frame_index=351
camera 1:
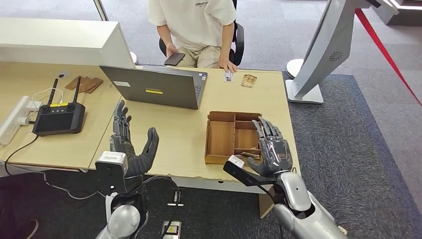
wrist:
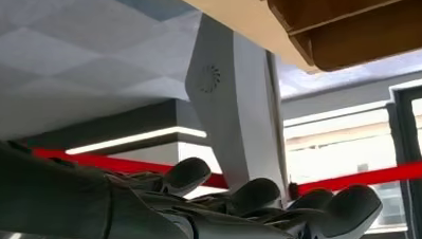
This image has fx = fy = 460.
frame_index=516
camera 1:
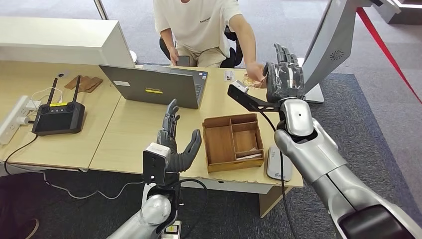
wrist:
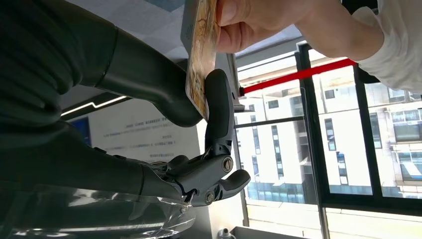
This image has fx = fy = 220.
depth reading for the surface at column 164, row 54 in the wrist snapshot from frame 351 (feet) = 8.9
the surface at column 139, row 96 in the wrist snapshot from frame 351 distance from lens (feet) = 11.8
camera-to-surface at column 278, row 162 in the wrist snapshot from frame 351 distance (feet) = 5.1
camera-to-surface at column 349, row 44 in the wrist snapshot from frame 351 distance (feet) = 0.8
